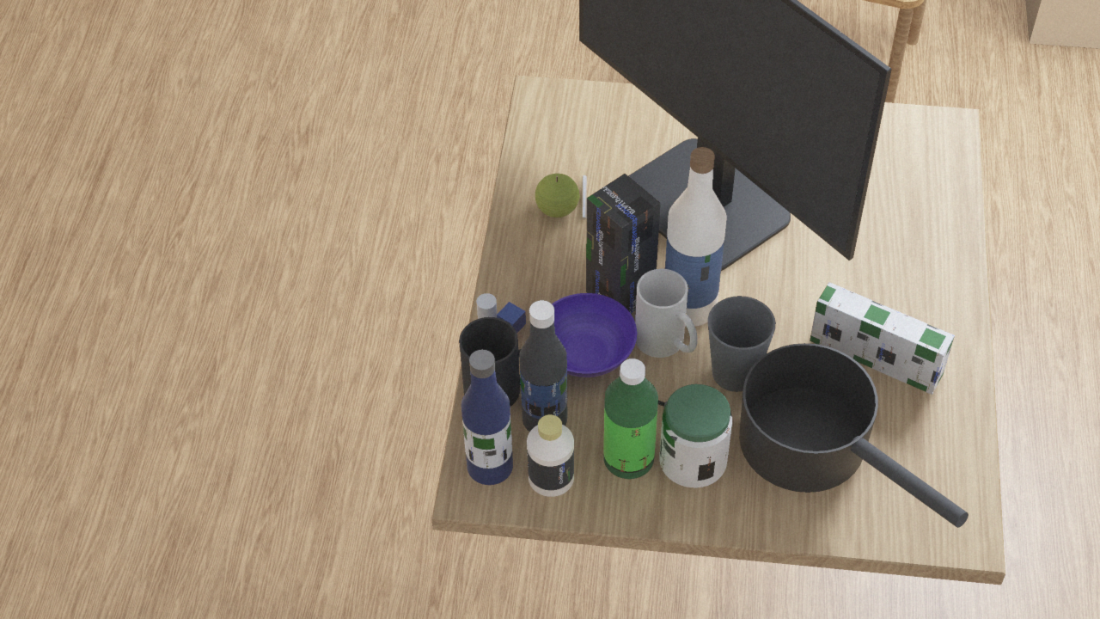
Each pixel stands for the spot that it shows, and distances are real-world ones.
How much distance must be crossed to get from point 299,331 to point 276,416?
0.213m

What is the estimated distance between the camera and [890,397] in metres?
2.209

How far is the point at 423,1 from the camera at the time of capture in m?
4.033

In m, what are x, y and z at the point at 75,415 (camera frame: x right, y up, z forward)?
(-0.942, -0.211, 3.289)

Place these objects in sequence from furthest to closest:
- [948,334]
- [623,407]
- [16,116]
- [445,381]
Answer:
[16,116]
[445,381]
[948,334]
[623,407]

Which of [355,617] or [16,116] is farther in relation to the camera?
[16,116]

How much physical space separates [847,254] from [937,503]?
37.4 cm

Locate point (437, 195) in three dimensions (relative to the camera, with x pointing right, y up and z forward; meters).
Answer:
(-0.246, 0.250, 3.639)

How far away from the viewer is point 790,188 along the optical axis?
7.242 feet

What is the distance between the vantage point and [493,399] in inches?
79.09

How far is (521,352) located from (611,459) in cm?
18.2

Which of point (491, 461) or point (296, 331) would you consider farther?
point (296, 331)

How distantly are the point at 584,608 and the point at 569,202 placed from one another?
3.092 feet

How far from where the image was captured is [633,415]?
2026mm

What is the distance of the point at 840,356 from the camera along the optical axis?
2140 mm

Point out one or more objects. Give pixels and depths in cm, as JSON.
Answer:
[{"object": "pot", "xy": [819, 418], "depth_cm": 218.5}]

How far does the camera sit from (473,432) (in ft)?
6.712

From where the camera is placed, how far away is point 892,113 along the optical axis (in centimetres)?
253.6
